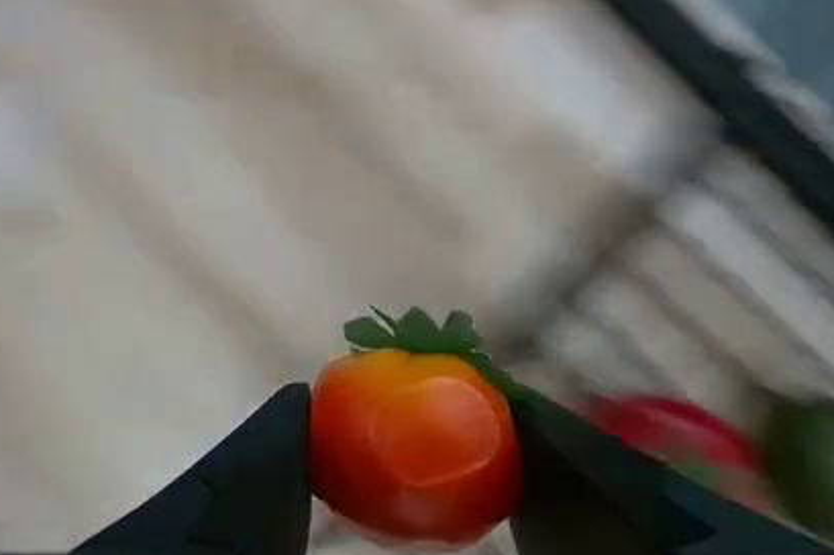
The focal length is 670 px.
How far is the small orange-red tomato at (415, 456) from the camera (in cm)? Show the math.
Real size ≈ 2.5 cm
Edges: (415, 356), (415, 543)
Size in the image = 543 - 356 = 187 px
Depth = focal length · real size / size in the image = 670 · 2.5 / 187 = 9.0 cm
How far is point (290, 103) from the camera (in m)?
0.32
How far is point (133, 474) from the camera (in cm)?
30.9
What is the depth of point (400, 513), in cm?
8.8
